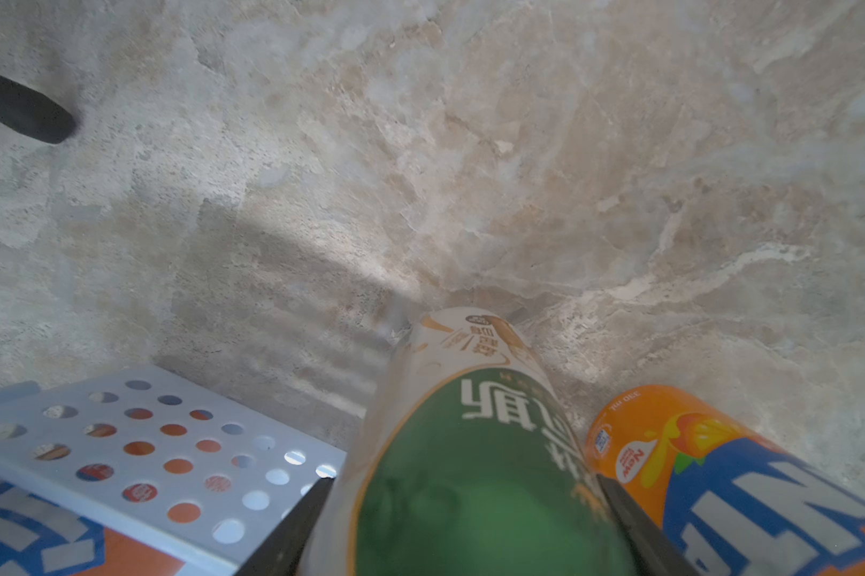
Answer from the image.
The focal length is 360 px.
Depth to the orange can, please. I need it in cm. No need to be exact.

9 cm

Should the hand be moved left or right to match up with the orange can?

Right

